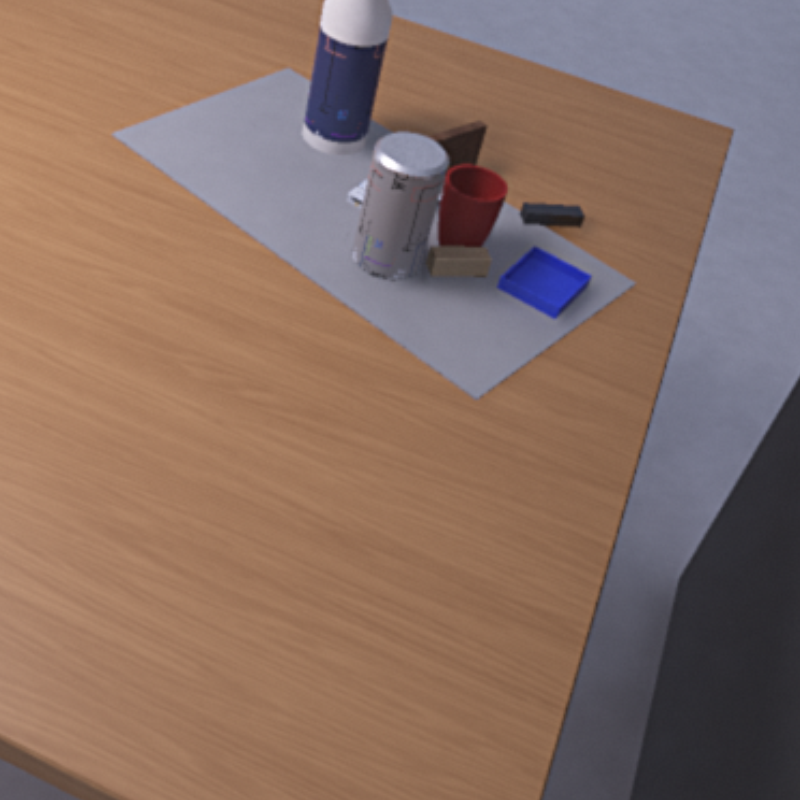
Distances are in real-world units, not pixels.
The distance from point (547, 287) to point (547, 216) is 10.5 cm.
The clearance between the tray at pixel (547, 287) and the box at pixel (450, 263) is 1.5 cm.
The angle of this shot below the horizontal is 43°.
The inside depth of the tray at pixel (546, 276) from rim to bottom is 1.1 cm.
